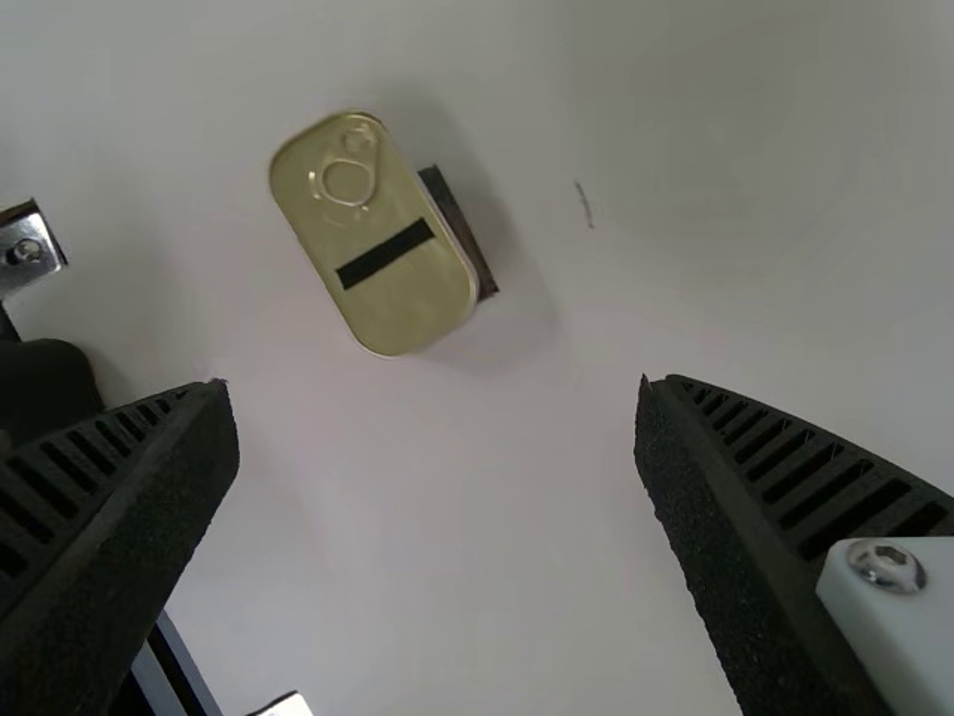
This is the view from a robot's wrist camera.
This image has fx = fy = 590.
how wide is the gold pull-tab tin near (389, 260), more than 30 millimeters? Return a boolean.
true
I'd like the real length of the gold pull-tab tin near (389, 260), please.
Around 98 millimeters, longest side.
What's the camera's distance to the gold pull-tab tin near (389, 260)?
Looks like 240 millimeters.
